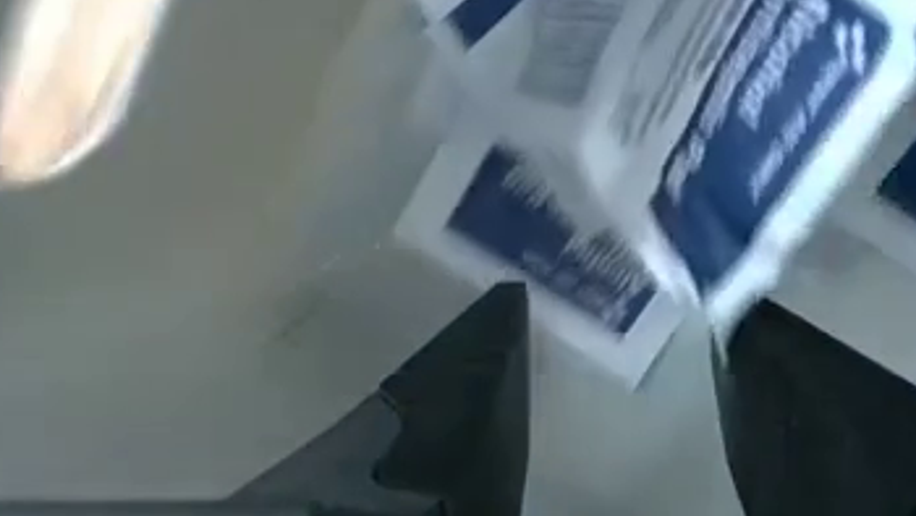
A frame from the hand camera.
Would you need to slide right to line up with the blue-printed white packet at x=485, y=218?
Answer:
No
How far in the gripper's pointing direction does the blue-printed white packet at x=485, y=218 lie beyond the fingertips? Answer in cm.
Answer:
4.3 centimeters
